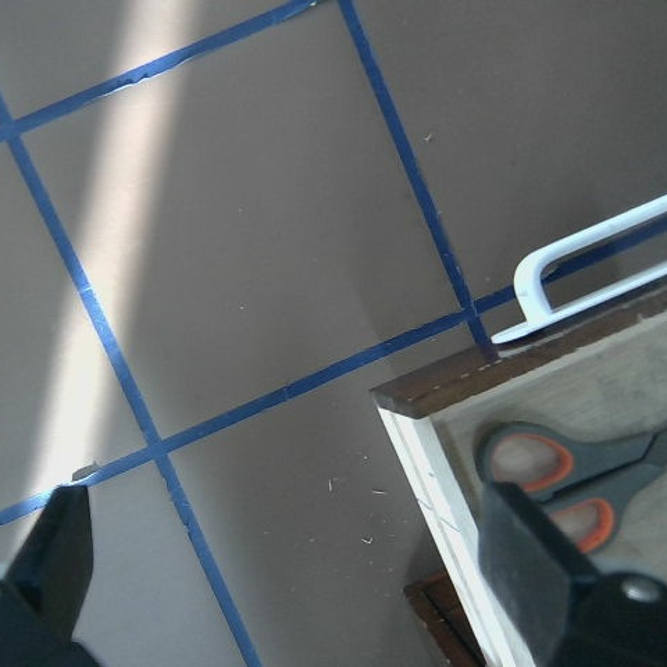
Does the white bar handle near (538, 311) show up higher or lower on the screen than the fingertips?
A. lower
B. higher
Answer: B.
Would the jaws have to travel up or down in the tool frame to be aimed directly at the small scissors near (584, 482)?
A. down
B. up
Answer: A.
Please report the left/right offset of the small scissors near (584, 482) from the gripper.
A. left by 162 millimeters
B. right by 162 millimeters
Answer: B.
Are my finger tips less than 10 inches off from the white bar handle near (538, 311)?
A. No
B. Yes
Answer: B.
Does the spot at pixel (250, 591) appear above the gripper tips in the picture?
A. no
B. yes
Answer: A.
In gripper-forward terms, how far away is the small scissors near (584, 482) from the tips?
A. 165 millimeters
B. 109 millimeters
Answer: A.
